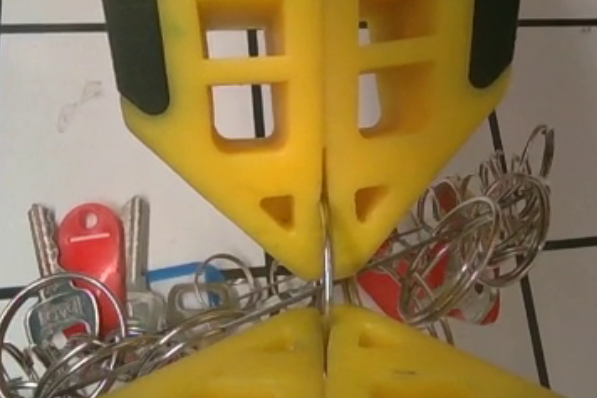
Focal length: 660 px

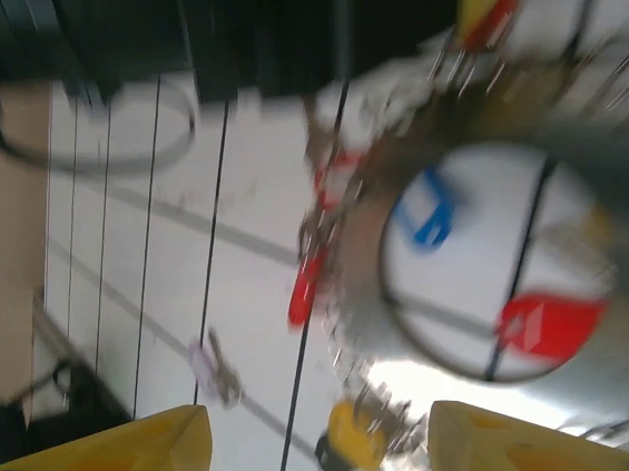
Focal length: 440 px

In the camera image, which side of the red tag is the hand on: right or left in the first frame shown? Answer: right
